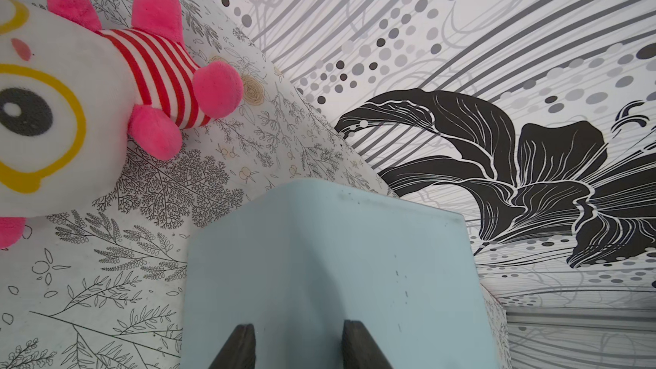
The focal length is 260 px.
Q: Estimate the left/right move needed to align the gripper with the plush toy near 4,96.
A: 0.139 m to the left
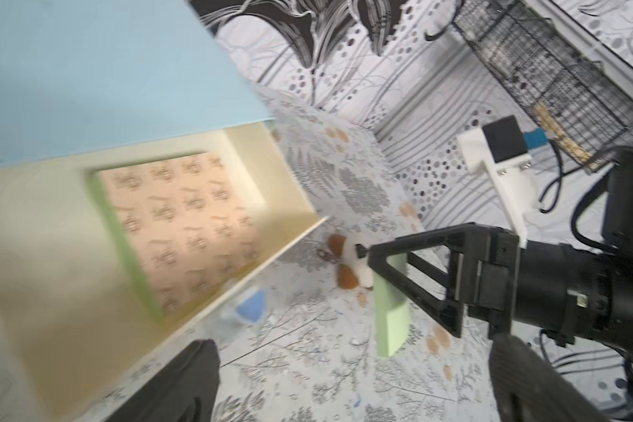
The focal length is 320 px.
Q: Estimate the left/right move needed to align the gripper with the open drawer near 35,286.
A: 0.130 m to the left
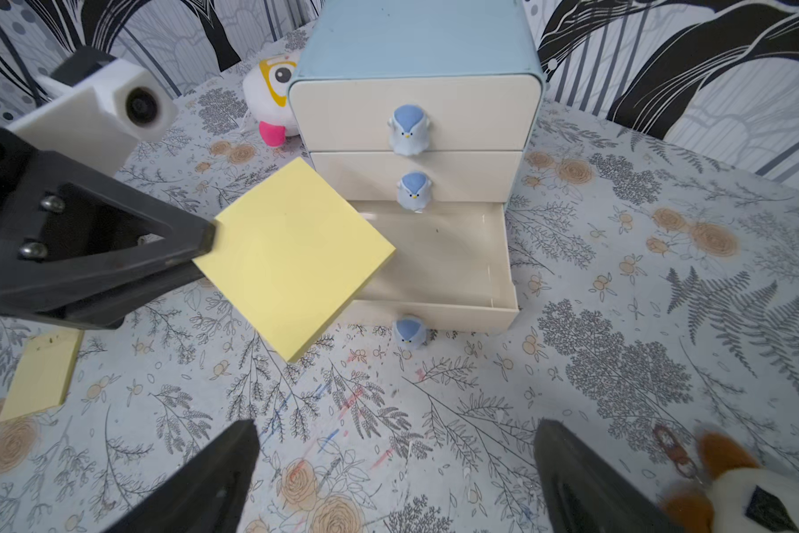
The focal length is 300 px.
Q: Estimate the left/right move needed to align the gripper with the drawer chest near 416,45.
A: 0.012 m to the right
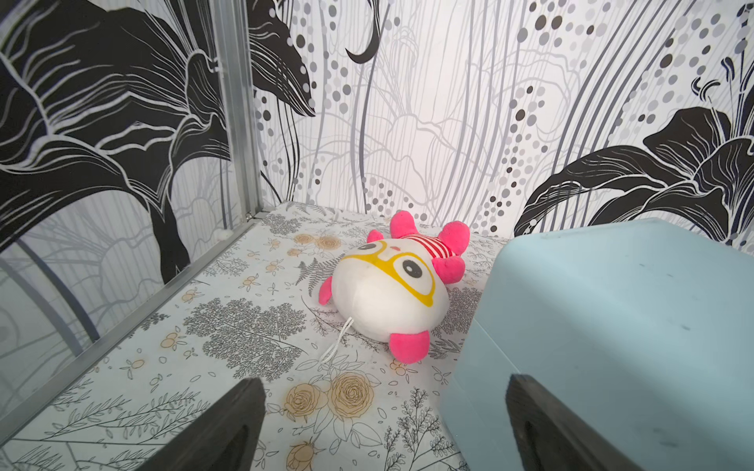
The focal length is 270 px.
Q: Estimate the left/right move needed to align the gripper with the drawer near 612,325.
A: 0.087 m to the right
